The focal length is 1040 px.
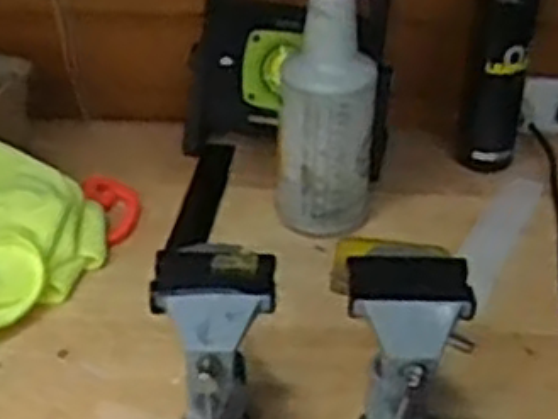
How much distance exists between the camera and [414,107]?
3.430ft

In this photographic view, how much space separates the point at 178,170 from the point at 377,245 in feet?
0.724

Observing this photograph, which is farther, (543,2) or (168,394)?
(543,2)

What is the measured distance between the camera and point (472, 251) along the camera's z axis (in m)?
0.913

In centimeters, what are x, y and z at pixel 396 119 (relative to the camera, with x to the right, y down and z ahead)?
(11.9, -9.1, 105.9)

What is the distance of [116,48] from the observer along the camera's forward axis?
1.123 m

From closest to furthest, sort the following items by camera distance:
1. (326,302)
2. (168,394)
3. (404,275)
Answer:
(404,275) < (168,394) < (326,302)

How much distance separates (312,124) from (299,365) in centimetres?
20.2

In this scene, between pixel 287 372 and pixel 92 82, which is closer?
pixel 287 372

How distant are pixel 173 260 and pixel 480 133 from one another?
494mm

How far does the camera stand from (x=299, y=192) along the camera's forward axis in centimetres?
91.8

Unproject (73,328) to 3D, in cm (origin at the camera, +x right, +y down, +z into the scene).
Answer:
(-16.3, 9.4, 83.3)

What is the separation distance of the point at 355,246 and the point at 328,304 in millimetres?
70

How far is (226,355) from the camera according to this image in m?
0.645

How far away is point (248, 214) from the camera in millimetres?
973

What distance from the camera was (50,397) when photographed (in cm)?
77.7

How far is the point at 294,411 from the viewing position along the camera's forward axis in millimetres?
773

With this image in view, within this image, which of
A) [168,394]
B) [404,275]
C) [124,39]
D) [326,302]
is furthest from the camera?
[124,39]

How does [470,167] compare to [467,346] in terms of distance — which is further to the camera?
[470,167]

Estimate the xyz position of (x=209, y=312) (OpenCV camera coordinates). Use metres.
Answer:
(-0.042, 0.063, 0.639)

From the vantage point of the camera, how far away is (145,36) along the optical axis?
1111 mm

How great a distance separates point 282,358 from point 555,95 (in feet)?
1.421

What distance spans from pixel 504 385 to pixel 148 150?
449 millimetres
